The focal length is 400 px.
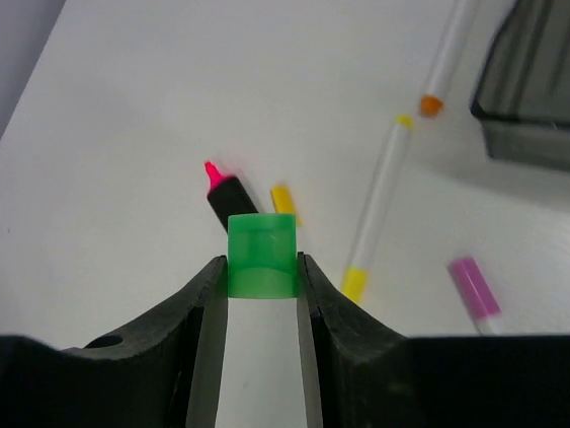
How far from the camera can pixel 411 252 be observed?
22.1cm

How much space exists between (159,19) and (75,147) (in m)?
0.147

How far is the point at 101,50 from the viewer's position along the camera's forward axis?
0.398m

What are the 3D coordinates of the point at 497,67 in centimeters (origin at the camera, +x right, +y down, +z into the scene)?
(9.1, -6.3, 17.1)

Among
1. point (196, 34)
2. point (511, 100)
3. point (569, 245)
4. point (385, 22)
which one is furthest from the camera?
point (196, 34)

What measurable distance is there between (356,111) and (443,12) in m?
0.076

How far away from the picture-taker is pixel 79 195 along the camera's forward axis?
369 mm

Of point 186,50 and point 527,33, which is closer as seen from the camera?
point 527,33

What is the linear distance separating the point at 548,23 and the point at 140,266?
1.010 feet

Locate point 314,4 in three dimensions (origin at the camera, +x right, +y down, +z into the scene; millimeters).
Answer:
(21, -150, 286)

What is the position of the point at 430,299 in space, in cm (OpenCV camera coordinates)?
(7.7, 4.5, 21.2)

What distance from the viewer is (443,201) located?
0.219 m

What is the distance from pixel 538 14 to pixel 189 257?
257 millimetres

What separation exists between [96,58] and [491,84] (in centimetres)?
37.7

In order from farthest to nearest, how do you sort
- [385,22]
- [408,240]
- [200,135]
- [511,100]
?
[200,135]
[385,22]
[408,240]
[511,100]

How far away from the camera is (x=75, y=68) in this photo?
0.414 metres

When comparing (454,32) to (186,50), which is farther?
(186,50)

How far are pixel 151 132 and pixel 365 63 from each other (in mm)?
187

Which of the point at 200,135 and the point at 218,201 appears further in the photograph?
the point at 200,135

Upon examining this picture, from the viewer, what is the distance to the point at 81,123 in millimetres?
389

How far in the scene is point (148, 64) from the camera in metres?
0.359

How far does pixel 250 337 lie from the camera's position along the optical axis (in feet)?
0.845

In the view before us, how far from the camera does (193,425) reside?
0.079 m
